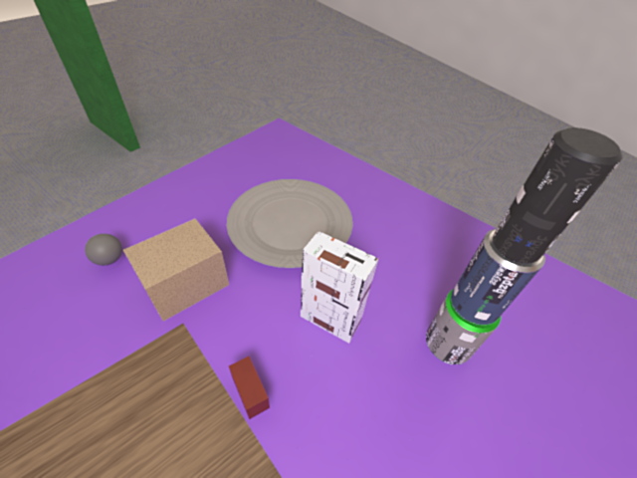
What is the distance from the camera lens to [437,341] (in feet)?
1.71

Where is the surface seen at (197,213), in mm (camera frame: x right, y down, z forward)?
(-251, -53, 729)

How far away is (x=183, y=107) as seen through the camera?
2427mm

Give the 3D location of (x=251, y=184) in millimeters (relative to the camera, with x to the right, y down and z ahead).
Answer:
(-153, -124, 801)

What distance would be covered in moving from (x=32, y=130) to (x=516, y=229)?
2.72 meters

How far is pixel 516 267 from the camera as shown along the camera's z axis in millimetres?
374

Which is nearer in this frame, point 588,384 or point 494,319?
point 494,319

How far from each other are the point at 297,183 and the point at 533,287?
513mm

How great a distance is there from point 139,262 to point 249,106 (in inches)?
86.67

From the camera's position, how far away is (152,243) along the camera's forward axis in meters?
0.55

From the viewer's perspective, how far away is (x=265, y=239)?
0.69 m

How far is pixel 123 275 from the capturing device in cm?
61.7

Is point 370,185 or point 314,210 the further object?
point 370,185

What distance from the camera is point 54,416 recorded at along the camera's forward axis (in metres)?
0.46

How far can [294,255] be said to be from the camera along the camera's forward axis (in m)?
0.65

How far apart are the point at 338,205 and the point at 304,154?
21.7cm
